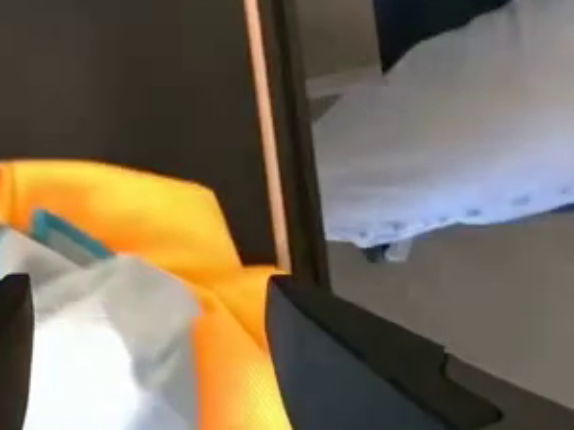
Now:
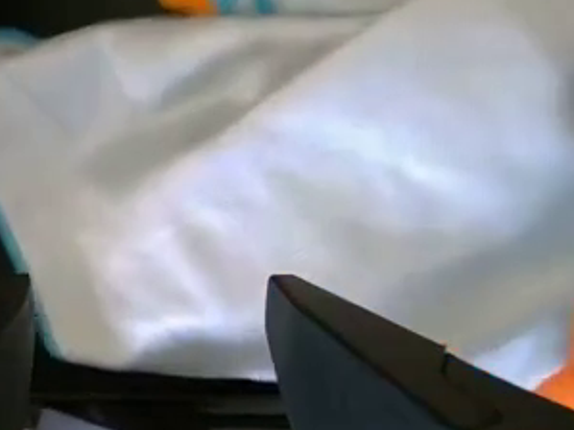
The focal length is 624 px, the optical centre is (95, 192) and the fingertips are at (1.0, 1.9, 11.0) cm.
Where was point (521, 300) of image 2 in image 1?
out of view
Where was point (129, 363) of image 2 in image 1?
out of view
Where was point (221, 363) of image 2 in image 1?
out of view
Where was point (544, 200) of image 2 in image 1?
[133, 422]
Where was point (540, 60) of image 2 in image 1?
[123, 347]
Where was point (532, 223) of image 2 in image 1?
out of view
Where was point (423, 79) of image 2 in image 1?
[71, 354]
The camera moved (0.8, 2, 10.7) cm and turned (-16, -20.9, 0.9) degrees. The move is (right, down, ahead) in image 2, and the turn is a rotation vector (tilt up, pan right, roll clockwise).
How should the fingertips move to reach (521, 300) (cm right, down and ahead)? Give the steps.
In image 1: out of view, so can't triangulate
Depth ≈ 15.4 cm
Right of the camera = (x - centre x) * depth / focal length = (521 - 95) * 15.4 / 624 = 10.5 cm
Down from the camera = (y - centre y) * depth / focal length = (300 - 192) * 15.4 / 624 = 2.7 cm
From the fingertips = (right, down, depth) - fingertips = (10.5, 2.7, 15.4) - (1.0, 1.9, 11.0) = (9.5, 0.8, 4.4) cm
If I closed now, would that point be between the fingertips? no
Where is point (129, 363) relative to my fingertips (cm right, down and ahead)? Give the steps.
In image 1: out of view, so can't triangulate
Depth ≈ 23.7 cm
Right of the camera = (x - centre x) * depth / focal length = (129 - 95) * 23.7 / 624 = 1.3 cm
Down from the camera = (y - centre y) * depth / focal length = (363 - 192) * 23.7 / 624 = 6.5 cm
From the fingertips = (right, down, depth) - fingertips = (1.3, 6.5, 23.7) - (1.0, 1.9, 11.0) = (0.3, 4.6, 12.7) cm
If I closed now, would that point be between the fingertips? no
